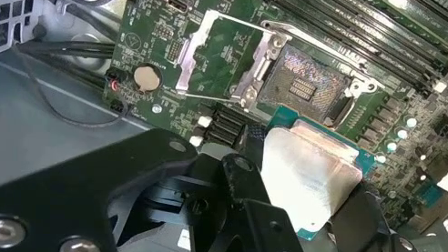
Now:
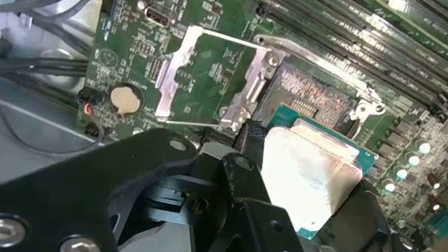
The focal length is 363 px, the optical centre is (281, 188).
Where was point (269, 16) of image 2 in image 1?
[274, 4]
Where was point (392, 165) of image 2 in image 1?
[383, 139]
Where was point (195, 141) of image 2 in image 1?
[207, 116]
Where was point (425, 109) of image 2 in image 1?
[412, 87]
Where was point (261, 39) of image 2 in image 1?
[267, 24]
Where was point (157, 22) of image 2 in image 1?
[177, 8]
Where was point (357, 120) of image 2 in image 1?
[351, 97]
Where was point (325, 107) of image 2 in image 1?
[323, 85]
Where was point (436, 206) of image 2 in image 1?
[423, 177]
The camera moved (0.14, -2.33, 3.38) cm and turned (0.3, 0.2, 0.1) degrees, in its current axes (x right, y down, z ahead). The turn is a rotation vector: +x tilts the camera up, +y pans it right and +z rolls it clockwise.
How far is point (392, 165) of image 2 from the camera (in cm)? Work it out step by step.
Match in image 1: (383, 139)
Lens distortion: small
With the camera's turn undone = (383, 139) rotated by (-0.3, -0.2, -0.1) degrees = (381, 141)
Parallax in y = 141 - 165 = -24 px
Pixels from centre = 141 - 188 = -47 px
Depth = (focal length * move down - pixels from centre * move ahead) / parallax = (363 * (-2.33) - (-47) * 3.38) / (-24) = (-845.79 - (-158.86)) / (-24) = -686.93 / (-24) = 28.6 cm
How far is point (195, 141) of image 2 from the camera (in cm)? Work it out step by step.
Match in image 1: (207, 116)
Lens distortion: small
With the camera's turn undone = (207, 116) rotated by (-0.3, -0.2, -0.1) degrees = (206, 118)
Parallax in y = 118 - 141 = -23 px
Pixels from centre = 118 - 188 = -70 px
Depth = (focal length * move down - pixels from centre * move ahead) / parallax = (363 * (-2.33) - (-70) * 3.38) / (-23) = (-845.79 - (-236.6)) / (-23) = -609.19 / (-23) = 26.5 cm
